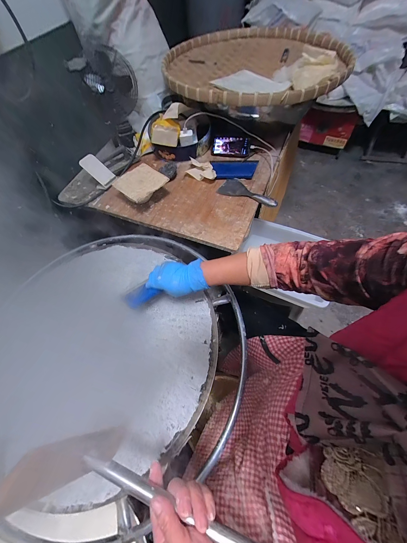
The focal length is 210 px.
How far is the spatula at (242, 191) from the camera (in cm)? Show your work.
Edges: (218, 187), (277, 202)
Real span ≈ 22.0 cm
Apparent span = √((277 − 218)² + (202 − 187)²) = 61 px
Distance from the camera = focal length × real span / apparent span = 210 × 22.0 / 61 = 75.7 cm
